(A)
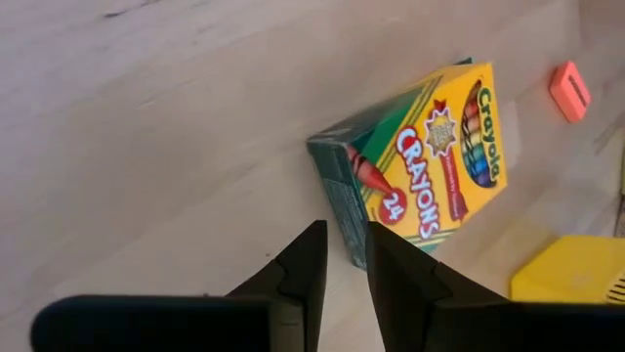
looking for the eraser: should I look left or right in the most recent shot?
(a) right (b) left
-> a
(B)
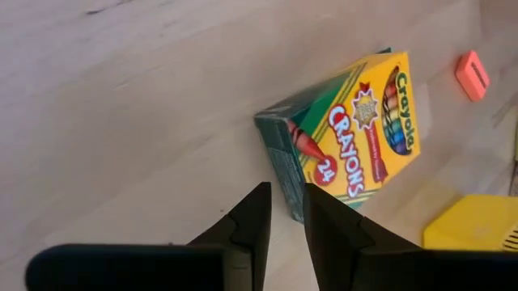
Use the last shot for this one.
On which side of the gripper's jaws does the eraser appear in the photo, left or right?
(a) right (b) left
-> a
